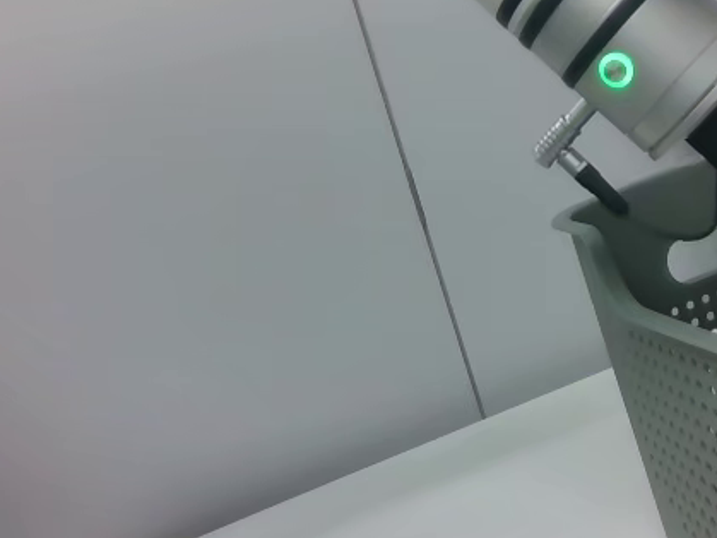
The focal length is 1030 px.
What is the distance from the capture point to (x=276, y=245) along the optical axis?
838 millimetres

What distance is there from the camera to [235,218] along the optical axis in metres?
0.828

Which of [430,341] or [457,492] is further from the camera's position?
[430,341]

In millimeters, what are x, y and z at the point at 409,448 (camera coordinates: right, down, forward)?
(44, 153, 884)

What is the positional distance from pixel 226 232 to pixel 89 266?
10.7cm

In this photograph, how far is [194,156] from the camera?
814 mm

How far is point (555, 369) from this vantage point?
0.908m

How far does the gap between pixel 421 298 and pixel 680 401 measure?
1.414 feet

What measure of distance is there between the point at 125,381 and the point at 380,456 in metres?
0.221

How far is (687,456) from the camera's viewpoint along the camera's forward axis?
1.534 ft

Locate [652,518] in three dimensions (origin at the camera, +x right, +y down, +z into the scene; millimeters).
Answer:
(175, 148, 613)

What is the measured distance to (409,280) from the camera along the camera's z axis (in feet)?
2.847

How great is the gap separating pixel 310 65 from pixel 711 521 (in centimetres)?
49.4

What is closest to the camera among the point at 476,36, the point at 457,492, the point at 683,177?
the point at 683,177

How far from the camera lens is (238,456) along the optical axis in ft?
2.788

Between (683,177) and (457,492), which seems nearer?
(683,177)

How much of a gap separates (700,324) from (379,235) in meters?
0.332

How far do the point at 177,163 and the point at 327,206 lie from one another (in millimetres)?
124

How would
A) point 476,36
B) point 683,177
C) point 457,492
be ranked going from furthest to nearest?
1. point 476,36
2. point 457,492
3. point 683,177

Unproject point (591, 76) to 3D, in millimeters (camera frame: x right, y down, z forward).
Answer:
(88, -73, 393)

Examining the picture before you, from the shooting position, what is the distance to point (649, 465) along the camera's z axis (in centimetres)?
52.3

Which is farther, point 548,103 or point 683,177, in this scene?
point 548,103

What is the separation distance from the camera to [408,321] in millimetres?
872
